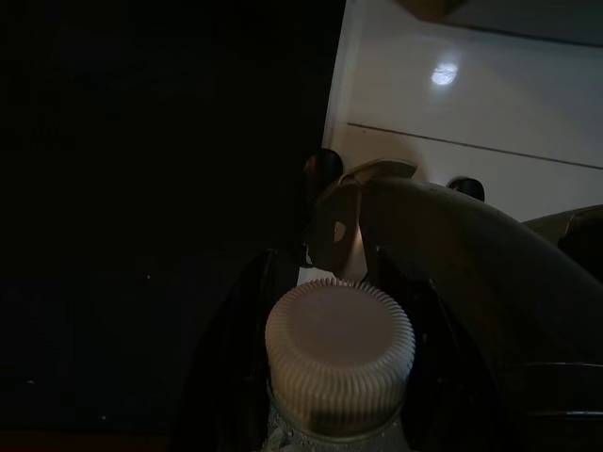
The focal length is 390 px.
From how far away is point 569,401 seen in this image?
0.08 m

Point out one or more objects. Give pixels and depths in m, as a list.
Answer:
- bottle [339, 352]: 0.068 m

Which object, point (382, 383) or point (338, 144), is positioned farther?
point (338, 144)

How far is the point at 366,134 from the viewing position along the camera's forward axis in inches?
23.31

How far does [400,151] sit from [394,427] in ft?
1.89

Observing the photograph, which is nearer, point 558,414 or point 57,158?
point 558,414

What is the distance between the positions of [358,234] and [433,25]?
1.439 ft

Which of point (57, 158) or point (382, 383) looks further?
point (57, 158)

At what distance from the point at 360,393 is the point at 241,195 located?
0.56 meters

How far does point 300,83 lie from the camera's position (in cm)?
57.7

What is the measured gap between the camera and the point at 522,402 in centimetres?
8.1

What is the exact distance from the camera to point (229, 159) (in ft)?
1.96

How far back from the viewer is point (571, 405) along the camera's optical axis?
0.274 ft

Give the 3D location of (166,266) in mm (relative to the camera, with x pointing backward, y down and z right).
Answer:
(-626, 70, -227)

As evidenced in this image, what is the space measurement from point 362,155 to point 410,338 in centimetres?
54.6

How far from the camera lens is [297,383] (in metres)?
0.07

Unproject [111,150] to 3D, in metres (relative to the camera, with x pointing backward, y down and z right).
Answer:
(-0.585, -0.113, -0.297)

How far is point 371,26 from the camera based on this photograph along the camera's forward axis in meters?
0.56
